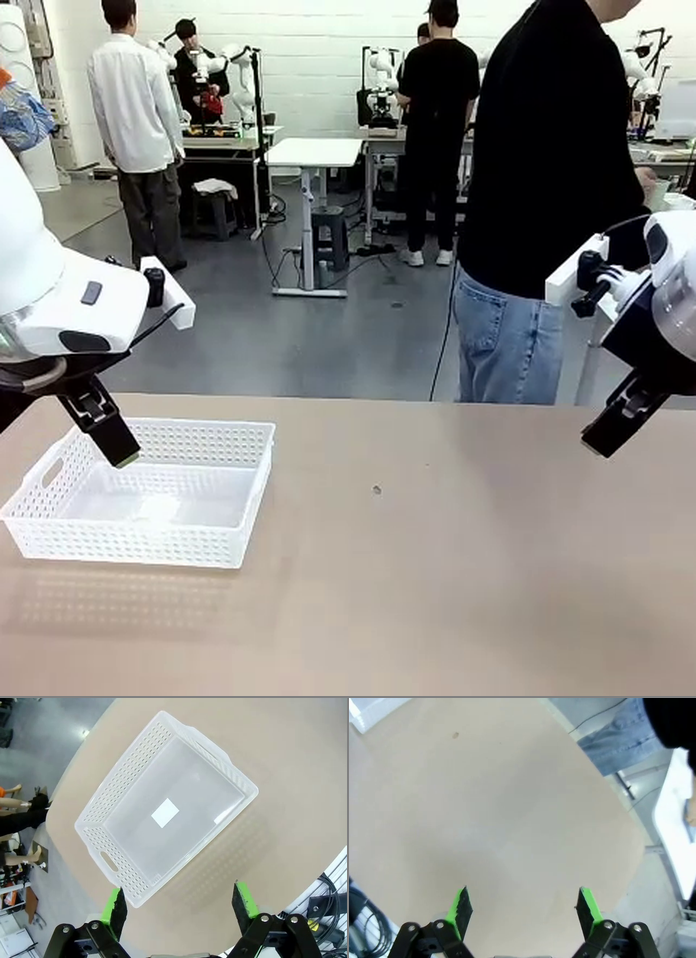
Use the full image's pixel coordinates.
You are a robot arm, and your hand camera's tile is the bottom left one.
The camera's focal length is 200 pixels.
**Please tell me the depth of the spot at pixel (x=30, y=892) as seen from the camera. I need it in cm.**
It's about 196.8 cm away.

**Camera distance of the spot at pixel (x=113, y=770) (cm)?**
The spot at pixel (x=113, y=770) sits about 32.6 cm away.

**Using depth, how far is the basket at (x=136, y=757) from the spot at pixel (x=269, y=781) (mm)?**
~244 mm

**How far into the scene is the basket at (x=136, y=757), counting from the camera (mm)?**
Looks like 340 mm.

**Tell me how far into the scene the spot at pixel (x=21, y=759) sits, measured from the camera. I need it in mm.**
The spot at pixel (x=21, y=759) sits about 1949 mm away.

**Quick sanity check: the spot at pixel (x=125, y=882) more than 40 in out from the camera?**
No.

